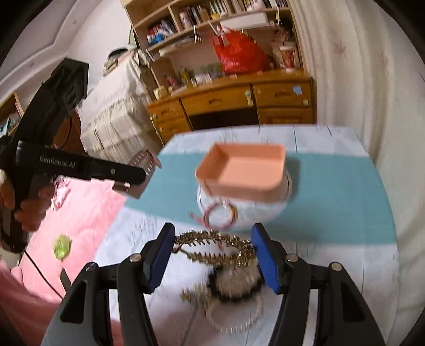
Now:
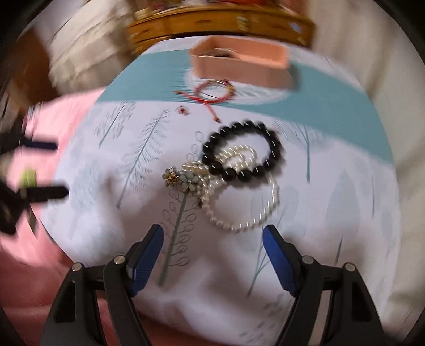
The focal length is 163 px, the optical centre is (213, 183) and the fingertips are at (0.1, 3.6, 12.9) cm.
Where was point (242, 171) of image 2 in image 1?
[233, 297]
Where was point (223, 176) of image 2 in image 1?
[220, 299]
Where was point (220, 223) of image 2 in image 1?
[218, 326]
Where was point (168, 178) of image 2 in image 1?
[183, 295]
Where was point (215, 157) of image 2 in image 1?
[216, 285]
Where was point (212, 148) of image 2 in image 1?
[214, 279]
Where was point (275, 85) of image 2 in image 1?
[273, 199]
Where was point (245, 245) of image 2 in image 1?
[235, 342]
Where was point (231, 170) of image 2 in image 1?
[225, 296]
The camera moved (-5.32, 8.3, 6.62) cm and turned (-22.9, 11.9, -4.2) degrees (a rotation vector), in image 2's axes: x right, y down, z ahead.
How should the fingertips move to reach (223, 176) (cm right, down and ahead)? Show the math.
In image 1: (220, 299)
Lens distortion: too large to triangulate
Estimated depth ≈ 16.5 cm
Right of the camera = (x − centre x) × depth / focal length = (223 − 213) × 16.5 / 163 = 1.0 cm
Down from the camera = (y − centre y) × depth / focal length = (176 − 183) × 16.5 / 163 = -0.7 cm
From the fingertips = (right, down, depth) − fingertips = (1.0, -0.7, 16.5) − (0.1, 3.6, 12.9) = (0.9, -4.3, 3.6) cm
Would closing now pinch that exact spot? no
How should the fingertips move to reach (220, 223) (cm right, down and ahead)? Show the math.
In image 1: (218, 326)
Lens distortion: large, but it has little effect on this depth
With the camera's turn undone = (218, 326) rotated by (22.9, -11.9, 4.2) degrees = (180, 237)
Parallax in x = 180 − 220 = -40 px
Pixels from centre = 180 − 213 = -33 px
Depth = (focal length × move right − pixels from centre × move ahead) / parallax = (163 × (-5.32) − (-33) × 6.62) / (-40) = (-867.16 − (-218.46)) / (-40) = -648.7 / (-40) = 16.2 cm
Right of the camera = (x − centre x) × depth / focal length = (220 − 213) × 16.2 / 163 = 0.7 cm
Down from the camera = (y − centre y) × depth / focal length = (223 − 183) × 16.2 / 163 = 4.0 cm
From the fingertips = (right, down, depth) − fingertips = (0.7, 4.0, 16.2) − (0.1, 3.6, 12.9) = (0.6, 0.4, 3.3) cm
Would closing now pinch that exact spot? no
